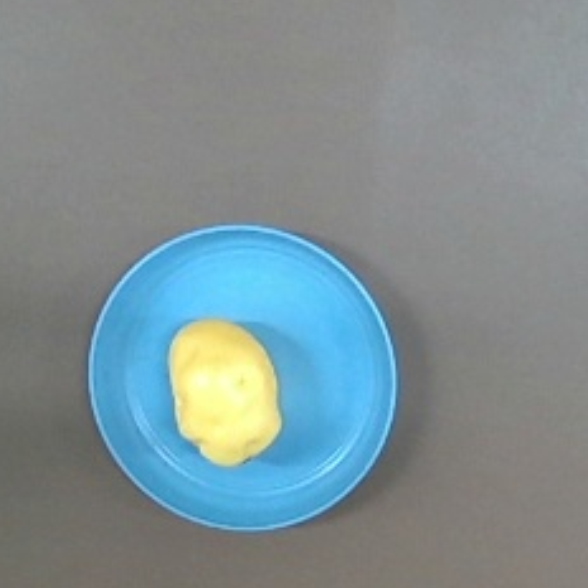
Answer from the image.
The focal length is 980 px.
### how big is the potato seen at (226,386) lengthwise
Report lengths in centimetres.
~8.9 centimetres

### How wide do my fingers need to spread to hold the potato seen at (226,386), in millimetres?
~63 millimetres

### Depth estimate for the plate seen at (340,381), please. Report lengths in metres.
~0.636 metres

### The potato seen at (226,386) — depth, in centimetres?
~59.4 centimetres

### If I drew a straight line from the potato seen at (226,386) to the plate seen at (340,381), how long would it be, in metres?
~0.077 metres

